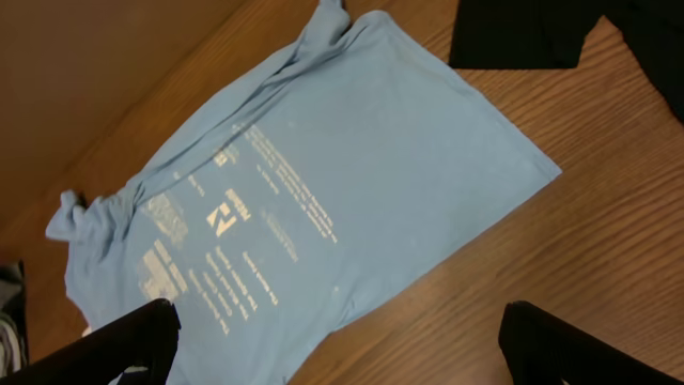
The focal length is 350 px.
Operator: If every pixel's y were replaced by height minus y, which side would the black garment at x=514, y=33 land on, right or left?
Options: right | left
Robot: right
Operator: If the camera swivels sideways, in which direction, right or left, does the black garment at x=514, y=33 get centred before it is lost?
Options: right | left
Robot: right
